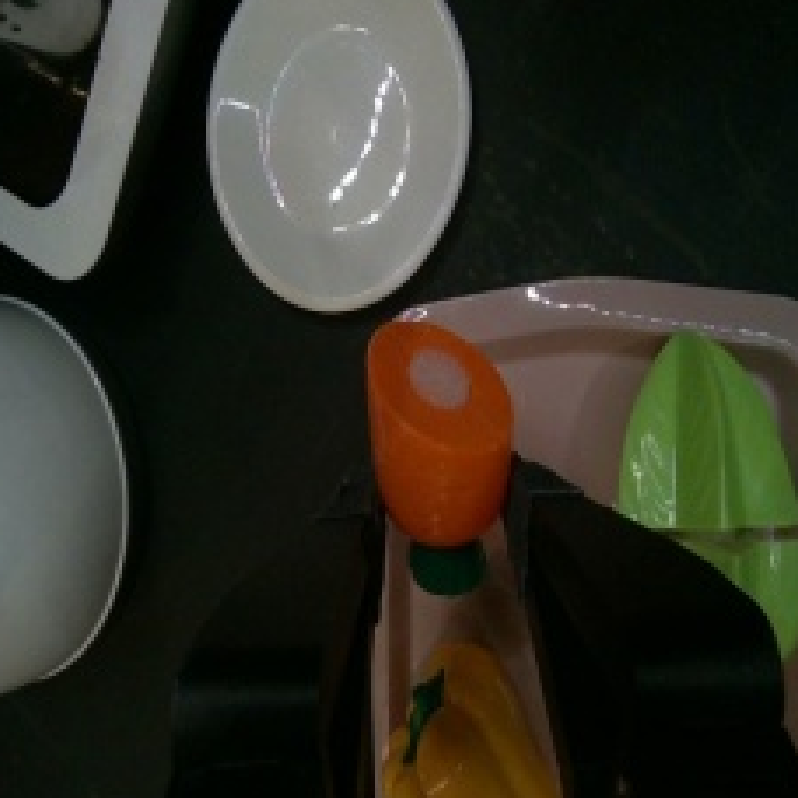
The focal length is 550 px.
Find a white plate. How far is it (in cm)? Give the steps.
Position in the image: (337, 134)
Edge pixels: (208, 145), (467, 145)
Size in pixels = 467 - 208 = 259 px
Physical size ≈ 9.6 cm
Depth = focal length × physical size / size in pixels = 550 × 9.6 / 259 = 20.4 cm
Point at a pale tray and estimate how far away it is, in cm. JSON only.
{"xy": [782, 320], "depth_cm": 17.3}
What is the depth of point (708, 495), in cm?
16.6
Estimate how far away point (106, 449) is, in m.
0.203
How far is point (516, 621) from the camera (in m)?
0.195
